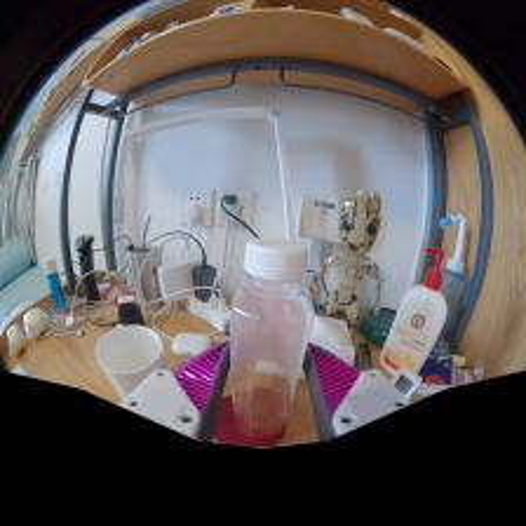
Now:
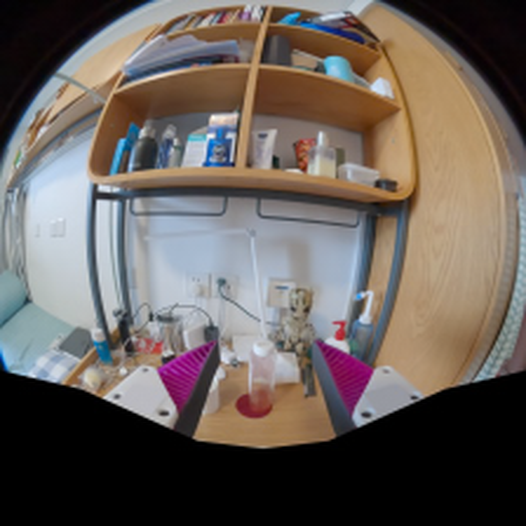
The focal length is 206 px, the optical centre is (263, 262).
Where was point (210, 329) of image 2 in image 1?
[201, 269]
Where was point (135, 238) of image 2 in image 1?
[128, 158]
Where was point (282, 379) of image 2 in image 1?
hidden
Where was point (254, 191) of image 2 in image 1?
[275, 59]
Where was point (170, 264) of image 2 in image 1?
[163, 182]
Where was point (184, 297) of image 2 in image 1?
[176, 226]
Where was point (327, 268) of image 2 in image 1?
[391, 192]
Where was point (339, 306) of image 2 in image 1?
[407, 258]
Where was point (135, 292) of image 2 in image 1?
[120, 227]
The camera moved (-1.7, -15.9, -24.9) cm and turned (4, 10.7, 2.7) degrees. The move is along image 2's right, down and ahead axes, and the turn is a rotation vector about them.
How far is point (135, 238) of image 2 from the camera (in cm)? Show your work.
Match in image 1: (128, 158)
Lens distortion: too large to triangulate
Estimated depth ≈ 61.5 cm
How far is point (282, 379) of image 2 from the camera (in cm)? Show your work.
Match in image 1: hidden, so can't triangulate
Estimated depth ≈ 48.5 cm
